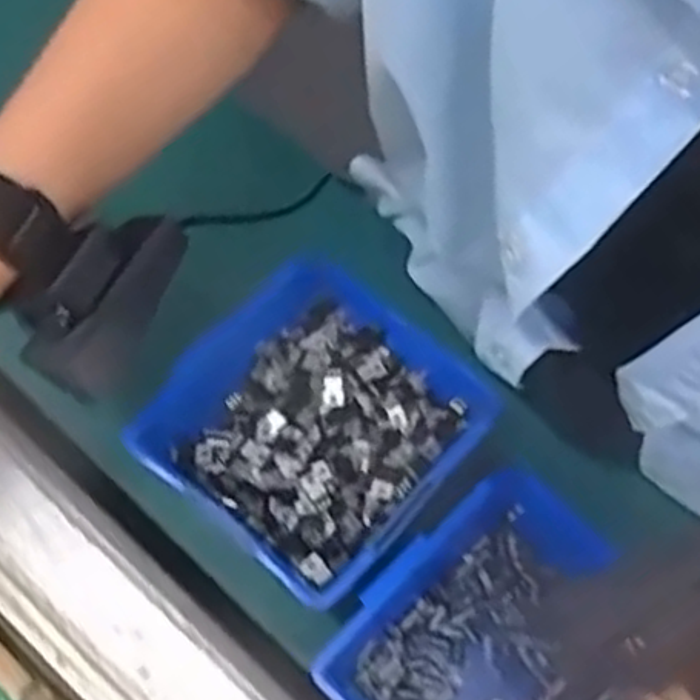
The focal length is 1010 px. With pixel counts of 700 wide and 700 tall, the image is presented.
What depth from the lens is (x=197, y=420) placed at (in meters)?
0.477

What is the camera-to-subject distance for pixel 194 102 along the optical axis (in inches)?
15.90

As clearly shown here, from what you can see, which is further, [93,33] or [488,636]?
[488,636]

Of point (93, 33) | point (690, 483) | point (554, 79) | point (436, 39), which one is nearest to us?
point (554, 79)

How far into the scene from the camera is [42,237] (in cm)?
36.0

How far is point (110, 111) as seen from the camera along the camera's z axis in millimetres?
380

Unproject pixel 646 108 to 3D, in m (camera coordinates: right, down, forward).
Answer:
(0.085, -0.069, 0.289)

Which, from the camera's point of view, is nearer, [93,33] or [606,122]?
[606,122]

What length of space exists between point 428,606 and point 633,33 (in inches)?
11.11

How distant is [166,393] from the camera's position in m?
0.460

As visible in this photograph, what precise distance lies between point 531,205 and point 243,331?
0.193m

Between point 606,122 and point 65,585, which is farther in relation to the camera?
point 65,585

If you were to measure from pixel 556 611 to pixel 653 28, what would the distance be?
0.937 ft

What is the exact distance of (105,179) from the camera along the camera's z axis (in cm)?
38.7

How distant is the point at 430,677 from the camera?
1.513 ft

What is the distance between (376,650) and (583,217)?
0.786 ft

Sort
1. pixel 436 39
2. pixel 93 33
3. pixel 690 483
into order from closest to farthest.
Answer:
pixel 436 39 < pixel 93 33 < pixel 690 483

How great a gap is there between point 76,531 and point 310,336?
161mm

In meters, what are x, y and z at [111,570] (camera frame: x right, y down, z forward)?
(-0.088, 0.081, 0.375)

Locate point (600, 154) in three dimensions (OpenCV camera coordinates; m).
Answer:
(0.074, -0.058, 0.301)

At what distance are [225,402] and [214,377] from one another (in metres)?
0.015

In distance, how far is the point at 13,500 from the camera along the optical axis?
380mm

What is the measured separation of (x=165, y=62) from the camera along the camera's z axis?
389mm
